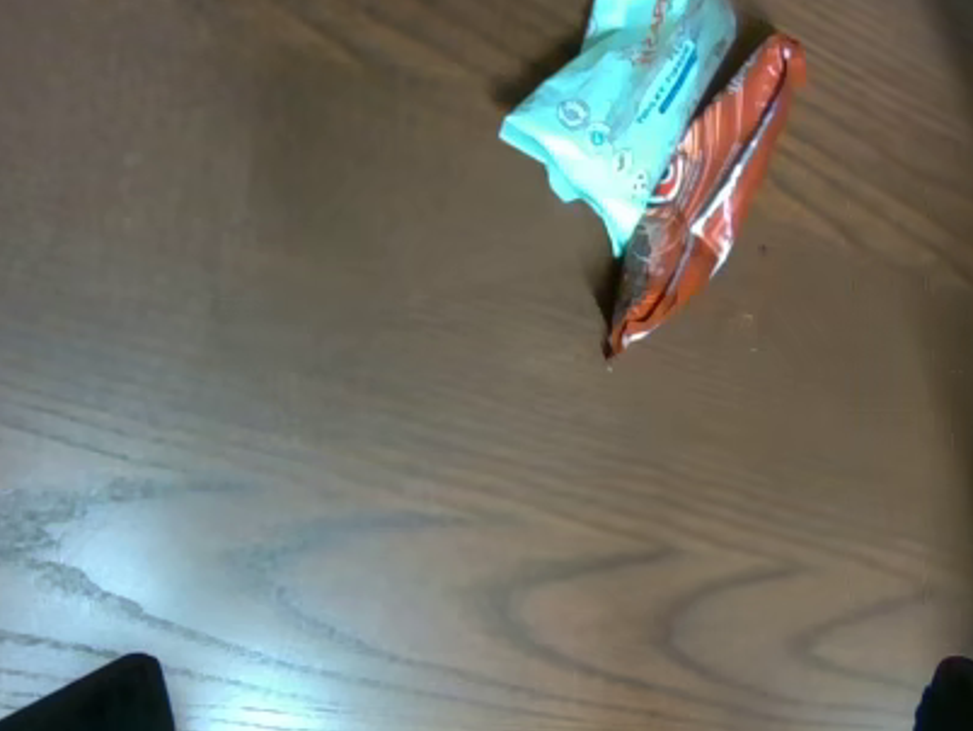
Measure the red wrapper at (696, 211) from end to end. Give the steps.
Physical size ≈ 15.1 cm
Endpoints: (631, 343), (783, 38)
Apparent size = sqrt((783 - 631)^2 + (343 - 38)^2) = 341 px
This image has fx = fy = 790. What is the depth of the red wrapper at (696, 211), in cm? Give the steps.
Depth = focal length * physical size / apparent size = 790 * 15.1 / 341 = 35.0 cm
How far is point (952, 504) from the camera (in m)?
0.483
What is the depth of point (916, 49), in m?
0.430
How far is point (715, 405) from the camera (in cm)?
41.4
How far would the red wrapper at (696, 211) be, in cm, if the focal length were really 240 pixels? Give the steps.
Depth = focal length * physical size / apparent size = 240 * 15.1 / 341 = 10.6 cm
